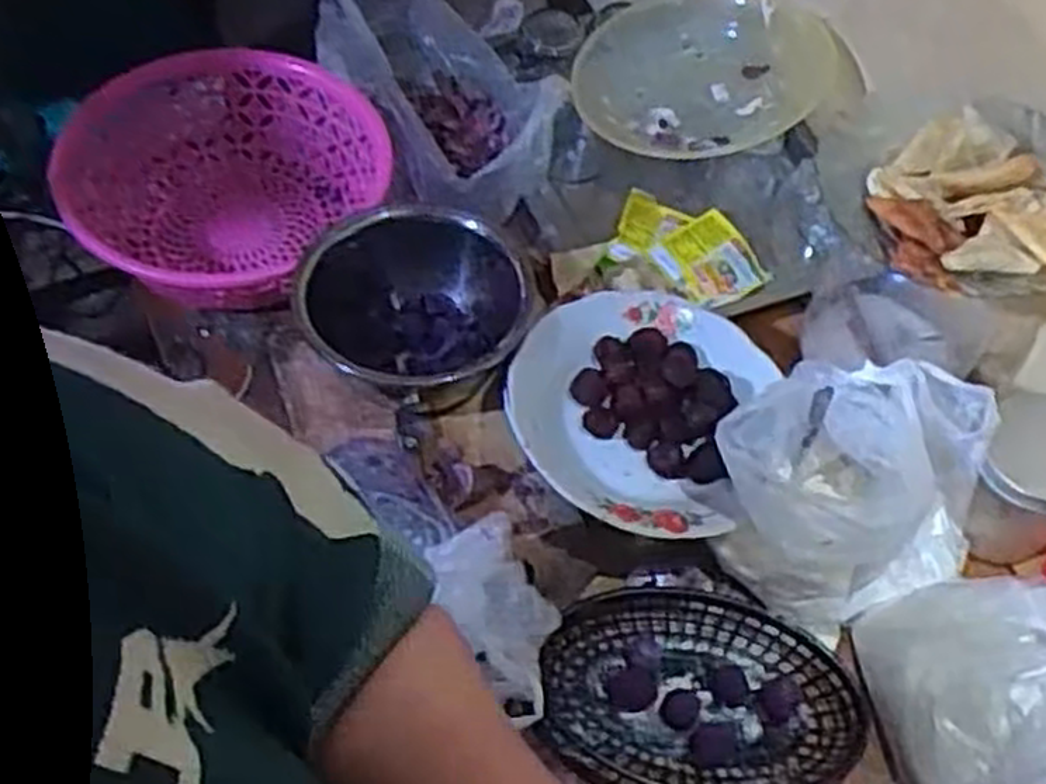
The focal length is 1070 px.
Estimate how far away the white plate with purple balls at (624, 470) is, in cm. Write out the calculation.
Endpoints: (507, 375), (782, 375)
Actual size ≈ 20.2 cm
Size in pixels = 782 - 507 = 275 px
Distance from the camera = focal length * actual size / size in pixels = 1070 * 20.2 / 275 = 78.6 cm
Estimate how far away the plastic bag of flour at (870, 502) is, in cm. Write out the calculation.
Endpoints: (717, 428), (995, 428)
Actual size ≈ 19.6 cm
Size in pixels = 995 - 717 = 278 px
Distance from the camera = focal length * actual size / size in pixels = 1070 * 19.6 / 278 = 75.4 cm
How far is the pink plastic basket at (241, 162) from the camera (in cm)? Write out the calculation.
Endpoints: (47, 178), (393, 178)
Actual size ≈ 30.1 cm
Size in pixels = 393 - 47 = 346 px
Distance from the camera = focal length * actual size / size in pixels = 1070 * 30.1 / 346 = 93.1 cm
